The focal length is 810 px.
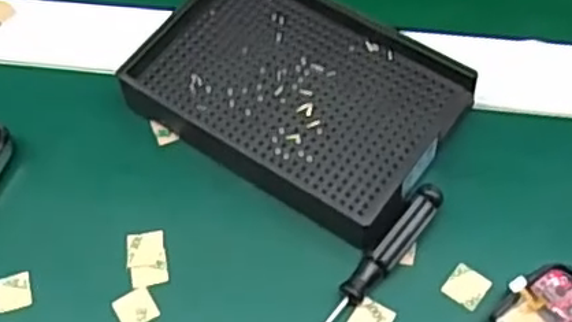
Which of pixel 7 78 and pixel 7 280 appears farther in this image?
pixel 7 78

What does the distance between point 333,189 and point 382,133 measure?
1.38 inches

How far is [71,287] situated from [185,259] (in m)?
0.049

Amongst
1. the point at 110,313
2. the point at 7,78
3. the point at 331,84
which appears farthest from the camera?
the point at 7,78

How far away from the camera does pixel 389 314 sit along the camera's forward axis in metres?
0.322

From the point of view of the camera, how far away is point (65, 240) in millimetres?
351

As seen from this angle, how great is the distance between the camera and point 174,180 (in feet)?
1.190

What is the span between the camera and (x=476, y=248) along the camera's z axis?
13.20 inches

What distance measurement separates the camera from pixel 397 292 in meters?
0.327

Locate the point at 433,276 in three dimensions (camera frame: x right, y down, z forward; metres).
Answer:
(0.060, 0.047, 0.329)

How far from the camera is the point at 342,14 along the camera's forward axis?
37.9cm

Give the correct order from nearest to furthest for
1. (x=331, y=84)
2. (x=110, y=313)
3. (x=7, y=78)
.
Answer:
1. (x=110, y=313)
2. (x=331, y=84)
3. (x=7, y=78)

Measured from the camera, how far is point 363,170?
1.124ft

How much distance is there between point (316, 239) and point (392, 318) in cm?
4.7

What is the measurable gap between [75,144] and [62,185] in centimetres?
2.2

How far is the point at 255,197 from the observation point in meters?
0.356

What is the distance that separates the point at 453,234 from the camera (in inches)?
13.31

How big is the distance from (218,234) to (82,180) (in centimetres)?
7.0

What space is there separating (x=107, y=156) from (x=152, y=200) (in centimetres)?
3.3

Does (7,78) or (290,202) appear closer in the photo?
(290,202)

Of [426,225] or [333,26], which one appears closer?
[426,225]

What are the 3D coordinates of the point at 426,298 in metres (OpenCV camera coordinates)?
(0.057, 0.055, 0.325)

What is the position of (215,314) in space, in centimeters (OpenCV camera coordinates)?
(-2.9, 6.3, 32.8)
